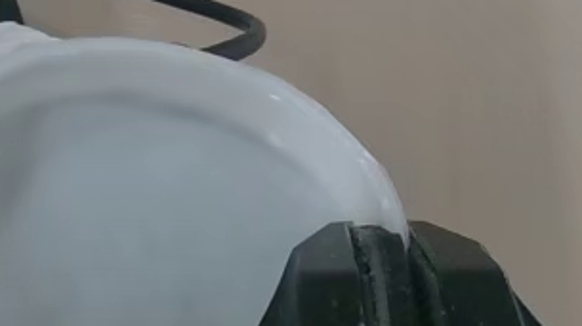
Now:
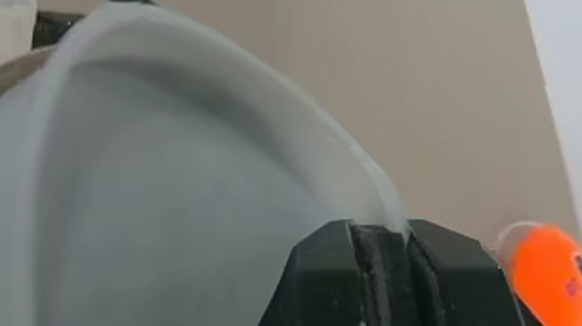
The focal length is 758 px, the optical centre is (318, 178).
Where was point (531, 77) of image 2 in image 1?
out of view
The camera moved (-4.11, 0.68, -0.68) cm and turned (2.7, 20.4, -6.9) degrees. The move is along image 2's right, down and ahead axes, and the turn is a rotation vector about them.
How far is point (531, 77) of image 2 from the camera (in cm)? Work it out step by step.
Same point in image 1: out of view, so can't triangulate
Depth by eye ~ 68.9 cm
